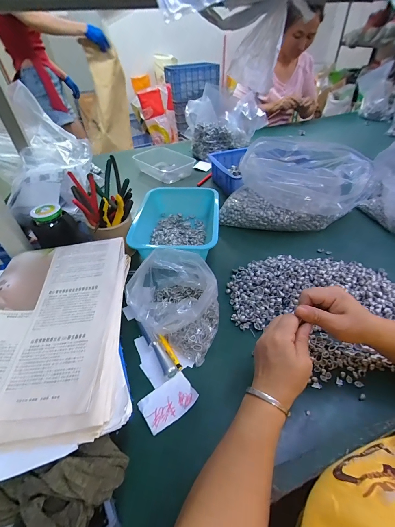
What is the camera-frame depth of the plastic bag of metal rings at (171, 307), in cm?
44.1
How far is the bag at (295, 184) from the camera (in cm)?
62.1
